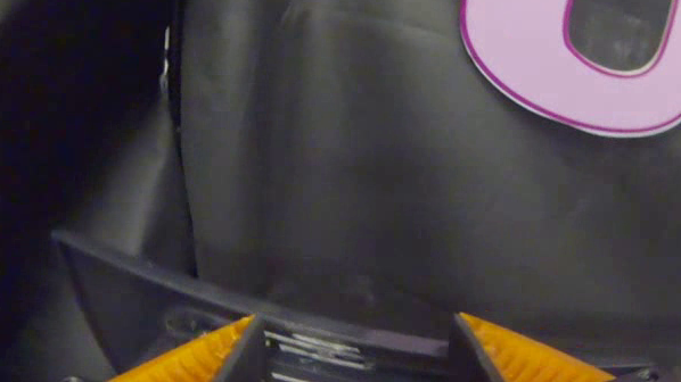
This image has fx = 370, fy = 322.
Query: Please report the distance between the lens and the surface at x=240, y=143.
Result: It's roughly 362 millimeters from the lens.
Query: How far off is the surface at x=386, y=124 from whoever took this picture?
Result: Estimated at 360 millimeters.
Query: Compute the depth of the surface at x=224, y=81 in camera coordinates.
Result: Estimated at 324 millimeters.
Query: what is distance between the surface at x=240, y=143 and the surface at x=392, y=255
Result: It's about 216 millimeters.
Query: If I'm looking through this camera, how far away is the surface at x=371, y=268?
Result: Estimated at 425 millimeters.
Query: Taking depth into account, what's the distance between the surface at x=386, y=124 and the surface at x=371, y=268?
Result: About 191 millimeters apart.
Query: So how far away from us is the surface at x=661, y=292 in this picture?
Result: Depth: 331 millimeters.
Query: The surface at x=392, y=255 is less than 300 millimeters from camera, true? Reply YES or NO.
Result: NO.
